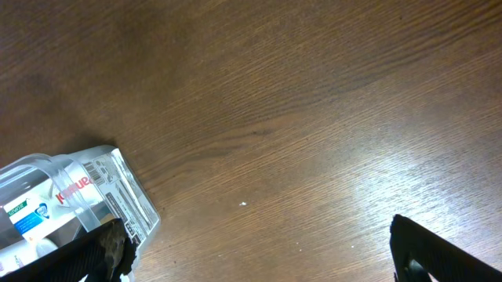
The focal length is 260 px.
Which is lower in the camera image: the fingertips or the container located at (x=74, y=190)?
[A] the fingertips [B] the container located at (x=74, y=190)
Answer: [A]
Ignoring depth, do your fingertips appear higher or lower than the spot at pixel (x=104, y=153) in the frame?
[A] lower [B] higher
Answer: [A]
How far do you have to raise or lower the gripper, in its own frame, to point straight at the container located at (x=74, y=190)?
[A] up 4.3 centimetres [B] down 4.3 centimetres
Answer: [B]
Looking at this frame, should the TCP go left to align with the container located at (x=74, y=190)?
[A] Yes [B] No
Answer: [A]
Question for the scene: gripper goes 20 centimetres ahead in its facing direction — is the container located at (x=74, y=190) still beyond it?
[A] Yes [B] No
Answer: [B]
